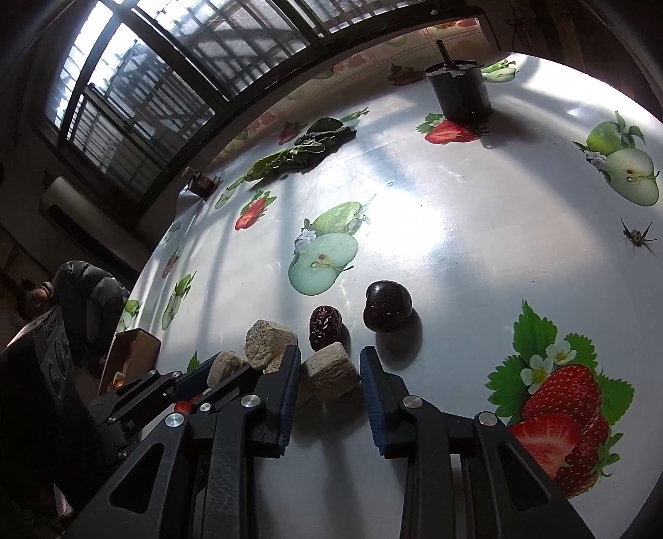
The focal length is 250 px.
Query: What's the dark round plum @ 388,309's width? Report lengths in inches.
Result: 0.9
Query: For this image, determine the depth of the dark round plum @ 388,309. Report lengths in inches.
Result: 4.6
